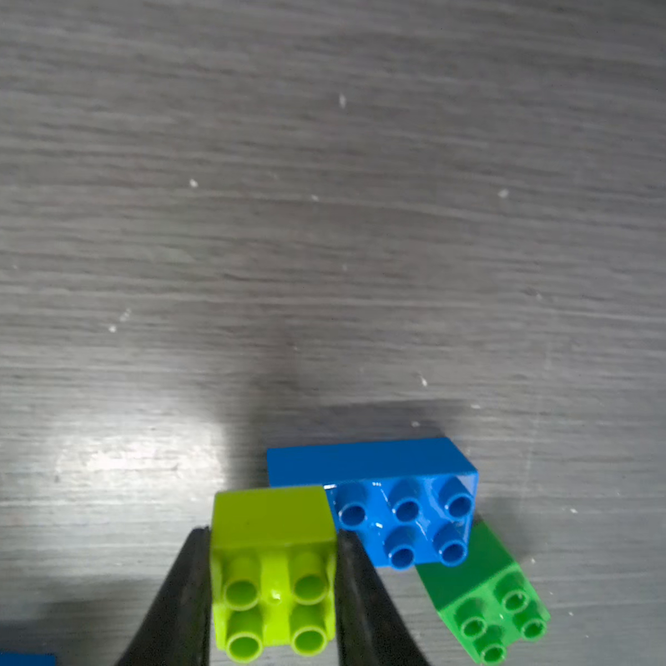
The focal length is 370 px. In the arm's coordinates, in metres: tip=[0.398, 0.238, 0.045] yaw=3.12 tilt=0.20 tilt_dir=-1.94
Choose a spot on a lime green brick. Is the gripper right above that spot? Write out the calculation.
Lime green brick: at (273, 581)
Spot straight below the gripper: (287, 548)
Error right in the picture ≈ -0.004 m
Error up in the picture ≈ -0.001 m
Picture right, in the arm's axes = (cos(yaw), sin(yaw)) = (cos(3.12), sin(3.12)) = (-1.000, 0.022)
Picture up, in the arm's axes = (-sin(yaw), cos(yaw)) = (-0.022, -1.000)
Move = error right × picture right + error up × picture up = -0.004 × (-1.000, 0.022) + (-0.001) × (-0.022, -1.000) = (0.004, 0.001) m
Goal = tip + move = (0.398, 0.238) + (0.004, 0.001) = (0.402, 0.239) m
Length of the move = √(0.004² + 0.001²) = 0.004 m
Lined up (within 0.02 m)? 0.004 < 0.02, so yes
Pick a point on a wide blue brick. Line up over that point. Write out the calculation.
Wide blue brick: at (400, 506)
Spot straight below the gripper: (287, 548)
Error right in the picture ≈ 0.035 m
Error up in the picture ≈ -0.001 m
Picture right, in the arm's axes = (cos(yaw), sin(yaw)) = (cos(3.12), sin(3.12)) = (-1.000, 0.022)
Picture up, in the arm's axes = (-sin(yaw), cos(yaw)) = (-0.022, -1.000)
Move = error right × picture right + error up × picture up = 0.035 × (-1.000, 0.022) + (-0.001) × (-0.022, -1.000) = (-0.035, 0.002) m
Goal = tip + move = (0.398, 0.238) + (-0.035, 0.002) = (0.363, 0.240) m
Length of the move = √((-0.035)² + 0.002²) = 0.035 m
Already lined up (within 0.02 m)? 0.035 ≥ 0.02, so no
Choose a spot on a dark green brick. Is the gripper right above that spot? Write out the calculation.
Dark green brick: at (484, 606)
Spot straight below the gripper: (287, 548)
Error right in the picture ≈ 0.068 m
Error up in the picture ≈ -0.043 m
Picture right, in the arm's axes = (cos(yaw), sin(yaw)) = (cos(3.12), sin(3.12)) = (-1.000, 0.022)
Picture up, in the arm's axes = (-sin(yaw), cos(yaw)) = (-0.022, -1.000)
Move = error right × picture right + error up × picture up = 0.068 × (-1.000, 0.022) + (-0.043) × (-0.022, -1.000) = (-0.067, 0.044) m
Goal = tip + move = (0.398, 0.238) + (-0.067, 0.044) = (0.331, 0.282) m
Length of the move = √((-0.067)² + 0.044²) = 0.080 m
Lined up (within 0.02 m)? 0.080 ≥ 0.02, so no
